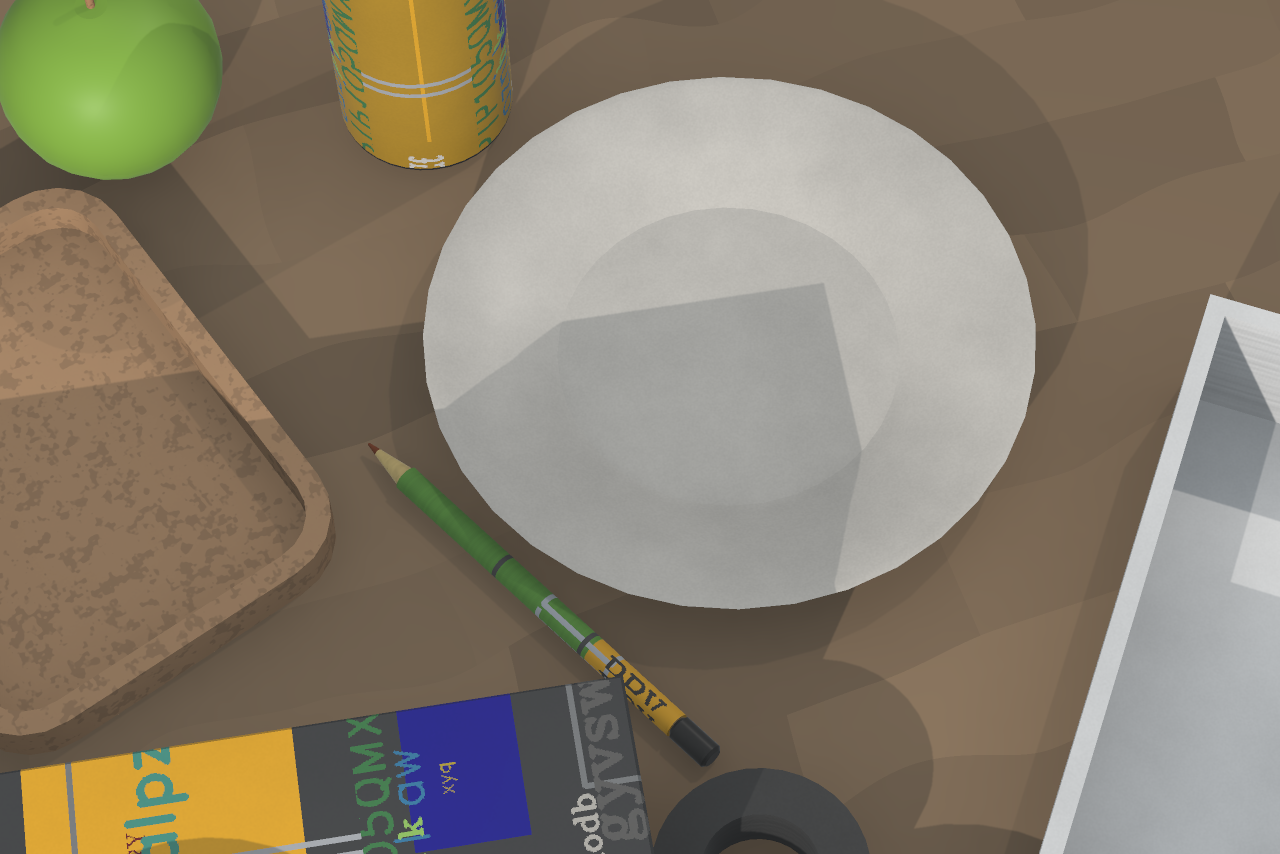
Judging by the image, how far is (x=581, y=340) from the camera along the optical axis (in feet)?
2.85

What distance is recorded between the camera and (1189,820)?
2.612 feet

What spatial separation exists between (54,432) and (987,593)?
0.897 ft

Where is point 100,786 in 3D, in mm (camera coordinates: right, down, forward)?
(-135, 90, 737)

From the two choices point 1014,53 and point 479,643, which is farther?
point 1014,53

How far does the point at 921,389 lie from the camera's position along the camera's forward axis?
85.4cm

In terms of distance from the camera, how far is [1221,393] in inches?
33.45

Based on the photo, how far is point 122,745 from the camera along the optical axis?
2.666ft

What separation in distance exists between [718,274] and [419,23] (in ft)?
0.39

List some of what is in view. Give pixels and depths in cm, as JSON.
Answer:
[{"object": "plate", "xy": [729, 343], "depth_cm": 86.6}]

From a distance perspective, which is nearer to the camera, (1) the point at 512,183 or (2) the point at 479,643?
(2) the point at 479,643

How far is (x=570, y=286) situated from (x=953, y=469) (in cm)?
12.9

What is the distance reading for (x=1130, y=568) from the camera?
0.78m

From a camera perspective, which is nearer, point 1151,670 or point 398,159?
point 1151,670

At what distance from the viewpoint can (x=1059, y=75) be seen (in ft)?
3.00

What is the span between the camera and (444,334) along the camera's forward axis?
854 mm

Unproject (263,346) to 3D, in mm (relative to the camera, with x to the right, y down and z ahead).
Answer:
(-112, -24, 872)

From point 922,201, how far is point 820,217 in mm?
31
